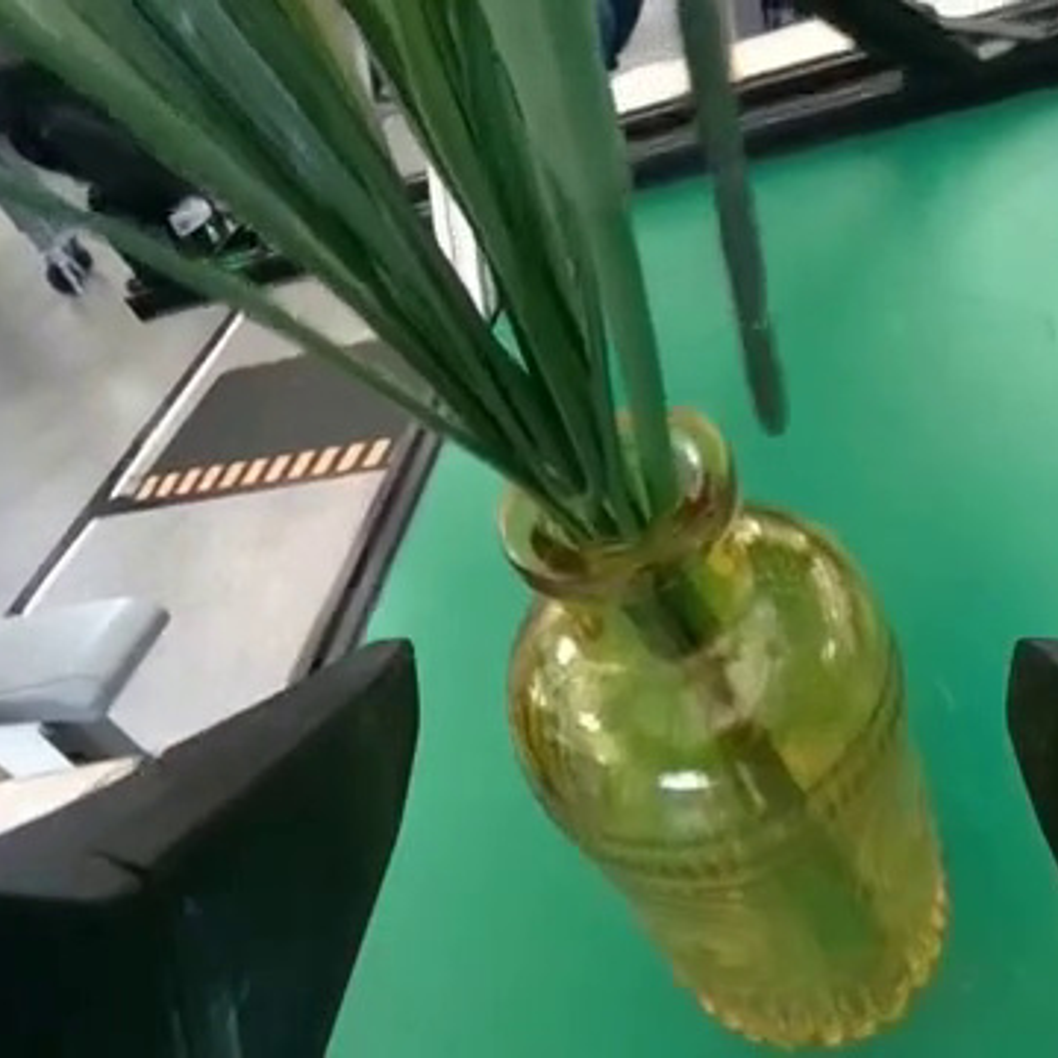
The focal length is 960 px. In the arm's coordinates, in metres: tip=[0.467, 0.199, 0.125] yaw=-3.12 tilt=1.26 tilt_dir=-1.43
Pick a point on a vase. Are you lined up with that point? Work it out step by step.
Vase: pixel (730, 780)
Spot straight below the gripper: below the image
Gap right in the image ~ -0.006 m
Gap up in the image ~ 0.008 m
Image right, in the arm's axes = (cos(yaw), sin(yaw)) = (cos(-3.12), sin(-3.12)) = (-1.000, -0.022)
Image up, in the arm's axes = (-sin(yaw), cos(yaw)) = (0.022, -1.000)
Move = gap right * image right + gap up * image up = -0.006 * (-1.000, -0.022) + 0.008 * (0.022, -1.000) = (0.006, -0.008) m
Goal = tip + move = (0.467, 0.199) + (0.006, -0.008) = (0.473, 0.191) m
Length of the move = sqrt(0.006**2 + (-0.008)**2) = 0.010 m
Lined up (within 0.02 m)? 0.010 < 0.02, so yes
